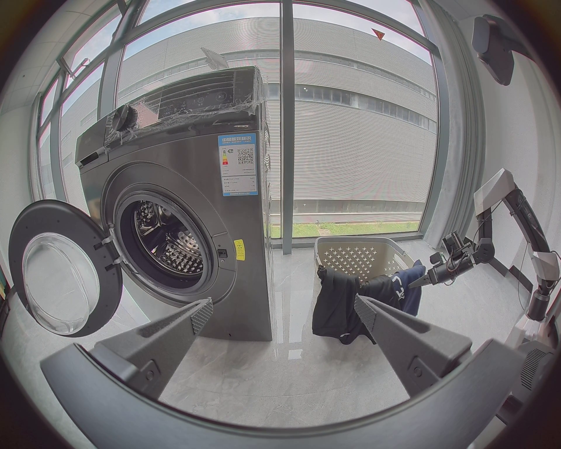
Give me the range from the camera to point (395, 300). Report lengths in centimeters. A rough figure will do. Looks like 38cm.
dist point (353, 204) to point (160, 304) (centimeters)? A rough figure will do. My estimate is 136cm.
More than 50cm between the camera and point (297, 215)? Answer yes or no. yes
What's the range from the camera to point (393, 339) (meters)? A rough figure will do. It's 0.05m away.
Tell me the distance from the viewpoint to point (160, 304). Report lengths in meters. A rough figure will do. The depth is 0.43m.
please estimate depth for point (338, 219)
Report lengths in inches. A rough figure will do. I'd estimate 48in.
